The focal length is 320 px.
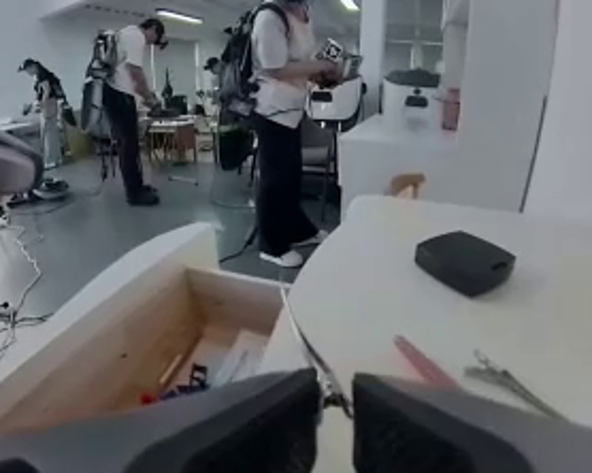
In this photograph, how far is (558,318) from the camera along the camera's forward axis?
0.184m

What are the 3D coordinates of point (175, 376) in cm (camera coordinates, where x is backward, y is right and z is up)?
(-33.2, -13.3, -15.1)

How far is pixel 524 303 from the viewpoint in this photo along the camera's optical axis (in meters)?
0.204

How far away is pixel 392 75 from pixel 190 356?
8.344ft

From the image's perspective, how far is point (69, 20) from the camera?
376.7 cm

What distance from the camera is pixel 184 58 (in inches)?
172.16

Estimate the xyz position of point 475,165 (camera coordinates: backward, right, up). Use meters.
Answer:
(-0.863, 0.544, 0.217)

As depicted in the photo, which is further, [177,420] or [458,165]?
[458,165]

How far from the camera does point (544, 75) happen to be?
682 millimetres

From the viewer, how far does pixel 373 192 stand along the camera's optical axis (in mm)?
1013

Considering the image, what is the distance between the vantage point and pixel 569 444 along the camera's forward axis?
4.8 centimetres

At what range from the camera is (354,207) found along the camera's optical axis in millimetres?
404

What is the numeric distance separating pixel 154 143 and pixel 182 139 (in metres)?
0.361

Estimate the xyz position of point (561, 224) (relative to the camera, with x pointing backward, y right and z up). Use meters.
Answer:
(-0.326, 0.336, 0.012)

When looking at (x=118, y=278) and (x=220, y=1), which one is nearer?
(x=118, y=278)

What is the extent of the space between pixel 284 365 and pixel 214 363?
198 mm

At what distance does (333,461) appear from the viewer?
0.126 m

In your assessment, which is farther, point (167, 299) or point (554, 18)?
point (554, 18)

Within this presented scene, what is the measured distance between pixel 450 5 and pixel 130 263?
167.6cm

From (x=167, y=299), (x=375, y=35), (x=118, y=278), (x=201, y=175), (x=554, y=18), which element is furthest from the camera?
(x=201, y=175)

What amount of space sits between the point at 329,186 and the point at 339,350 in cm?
238.0

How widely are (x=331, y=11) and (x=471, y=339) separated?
15.486 feet

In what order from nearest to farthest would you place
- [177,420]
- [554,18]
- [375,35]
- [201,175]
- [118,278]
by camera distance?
[177,420], [118,278], [554,18], [375,35], [201,175]
